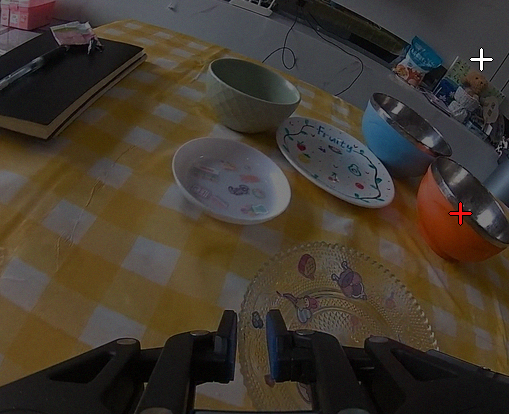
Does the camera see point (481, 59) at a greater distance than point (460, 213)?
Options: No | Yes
Yes
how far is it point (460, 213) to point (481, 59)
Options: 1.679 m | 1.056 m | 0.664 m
1.679 m
